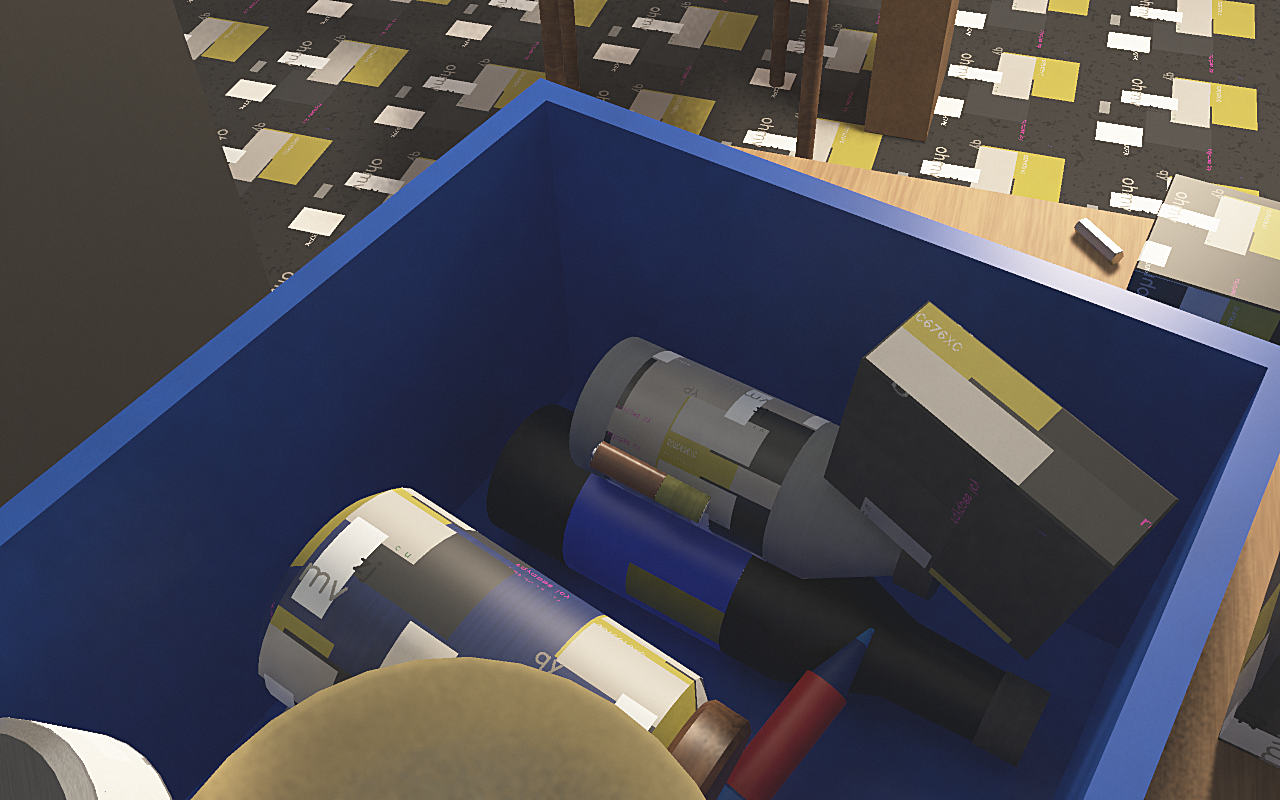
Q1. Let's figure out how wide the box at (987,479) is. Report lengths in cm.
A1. about 8.7 cm

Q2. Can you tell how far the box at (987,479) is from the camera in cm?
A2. about 32.6 cm

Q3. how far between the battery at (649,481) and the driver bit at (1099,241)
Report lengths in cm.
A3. about 36.2 cm

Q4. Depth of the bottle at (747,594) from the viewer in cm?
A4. about 44.9 cm

